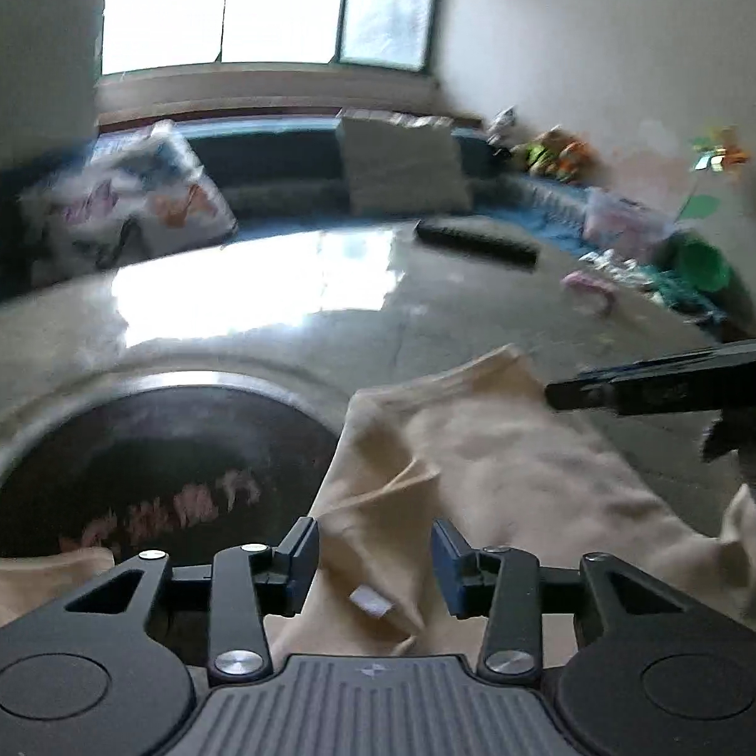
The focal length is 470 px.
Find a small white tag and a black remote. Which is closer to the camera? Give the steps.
Small white tag: at (367, 599), depth ≈ 17.5 cm
Black remote: at (433, 231), depth ≈ 57.3 cm
Comparison: 17.5 < 57.3
Answer: small white tag
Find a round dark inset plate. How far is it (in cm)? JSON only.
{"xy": [189, 472], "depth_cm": 24.5}
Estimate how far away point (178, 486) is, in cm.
23.6
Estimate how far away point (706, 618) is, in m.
0.06
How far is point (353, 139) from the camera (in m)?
1.69
